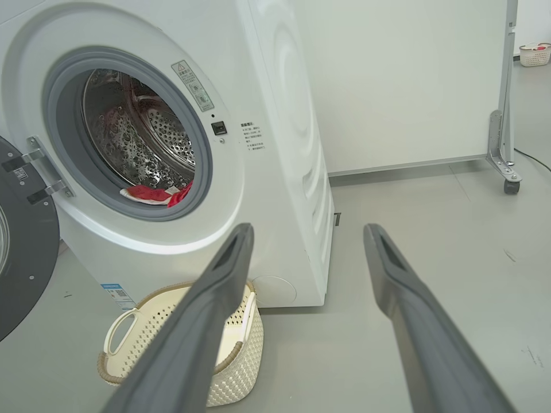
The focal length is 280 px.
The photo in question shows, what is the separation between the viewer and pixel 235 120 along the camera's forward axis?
1.423ft

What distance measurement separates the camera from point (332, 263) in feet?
2.426

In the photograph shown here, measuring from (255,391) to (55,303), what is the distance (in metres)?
0.831

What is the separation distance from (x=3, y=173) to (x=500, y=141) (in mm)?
1246

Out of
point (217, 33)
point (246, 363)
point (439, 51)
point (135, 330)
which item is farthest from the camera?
point (439, 51)

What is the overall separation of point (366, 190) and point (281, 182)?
2.138 feet

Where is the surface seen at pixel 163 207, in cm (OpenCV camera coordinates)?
(-23.0, 0.2, 60.0)

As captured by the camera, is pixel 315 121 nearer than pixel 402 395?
No

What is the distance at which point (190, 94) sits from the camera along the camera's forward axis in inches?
17.69

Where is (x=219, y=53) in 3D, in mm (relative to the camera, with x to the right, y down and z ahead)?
(-75, -206, 399)

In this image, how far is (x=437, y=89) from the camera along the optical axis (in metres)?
0.834

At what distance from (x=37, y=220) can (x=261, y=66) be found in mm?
494

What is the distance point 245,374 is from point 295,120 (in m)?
0.482

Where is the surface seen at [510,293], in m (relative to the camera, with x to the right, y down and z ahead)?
(0.462, 0.171, 0.501)

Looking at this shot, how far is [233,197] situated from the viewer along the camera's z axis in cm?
51.7

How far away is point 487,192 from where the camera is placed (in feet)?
2.656

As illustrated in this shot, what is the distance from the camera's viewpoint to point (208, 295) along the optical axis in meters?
0.076

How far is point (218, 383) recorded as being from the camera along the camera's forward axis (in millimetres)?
442

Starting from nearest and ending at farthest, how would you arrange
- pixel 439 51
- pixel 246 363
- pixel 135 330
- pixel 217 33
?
pixel 217 33
pixel 246 363
pixel 135 330
pixel 439 51

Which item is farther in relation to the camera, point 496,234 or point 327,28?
point 327,28

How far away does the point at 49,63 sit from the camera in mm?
470

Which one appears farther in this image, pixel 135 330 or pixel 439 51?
pixel 439 51

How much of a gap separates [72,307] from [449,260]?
1107 millimetres
